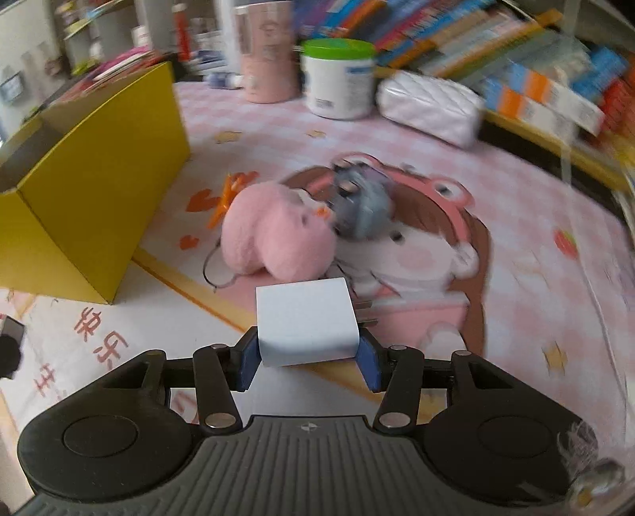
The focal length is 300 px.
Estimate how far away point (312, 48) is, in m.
0.289
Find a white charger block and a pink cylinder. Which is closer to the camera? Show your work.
White charger block: at (307, 321), depth ≈ 13.1 cm
Pink cylinder: at (265, 33), depth ≈ 30.9 cm
Comparison: 13.1 < 30.9
Answer: white charger block
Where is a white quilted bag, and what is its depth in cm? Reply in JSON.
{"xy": [441, 108], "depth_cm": 27.5}
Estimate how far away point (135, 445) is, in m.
0.043
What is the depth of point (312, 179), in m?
0.269
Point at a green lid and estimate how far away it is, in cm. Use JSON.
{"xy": [340, 49], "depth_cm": 27.7}
